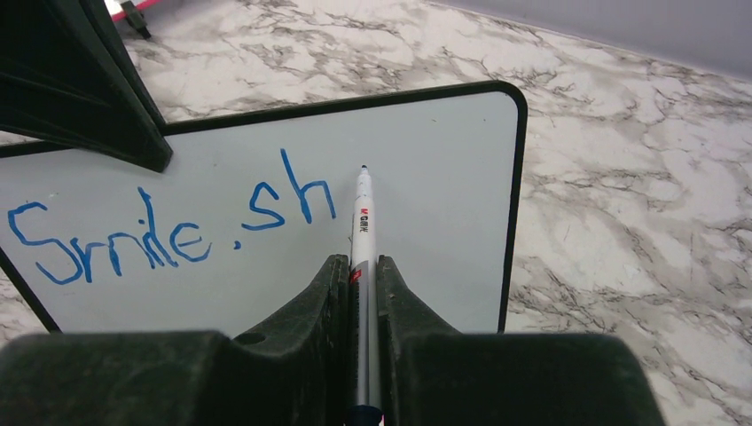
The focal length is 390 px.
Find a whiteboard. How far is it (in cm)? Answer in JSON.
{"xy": [184, 248], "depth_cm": 22.1}
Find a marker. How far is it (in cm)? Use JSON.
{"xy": [361, 283], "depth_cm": 11.4}
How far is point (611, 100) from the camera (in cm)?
47.1
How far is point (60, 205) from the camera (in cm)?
19.8
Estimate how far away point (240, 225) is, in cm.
22.0
